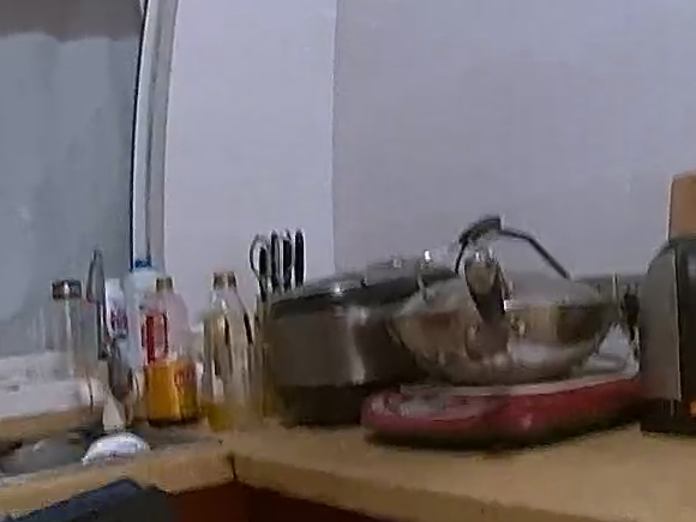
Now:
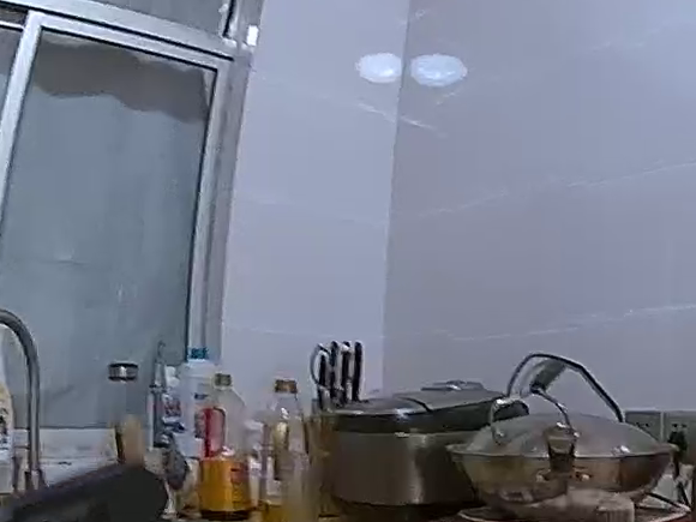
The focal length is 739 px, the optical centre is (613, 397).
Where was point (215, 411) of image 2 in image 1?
[158, 317]
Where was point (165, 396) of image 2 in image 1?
[108, 309]
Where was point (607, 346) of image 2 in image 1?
[555, 213]
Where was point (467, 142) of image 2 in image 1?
[405, 26]
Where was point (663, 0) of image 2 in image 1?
out of view
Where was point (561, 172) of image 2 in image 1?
[499, 43]
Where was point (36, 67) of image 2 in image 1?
out of view
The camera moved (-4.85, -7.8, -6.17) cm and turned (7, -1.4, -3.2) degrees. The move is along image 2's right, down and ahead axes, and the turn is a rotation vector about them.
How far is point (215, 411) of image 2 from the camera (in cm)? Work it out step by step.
Same point in image 1: (158, 317)
Lens distortion: too large to triangulate
Estimated depth ≈ 124.5 cm
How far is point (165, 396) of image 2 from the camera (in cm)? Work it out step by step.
Same point in image 1: (108, 309)
Lens distortion: too large to triangulate
Estimated depth ≈ 126.3 cm
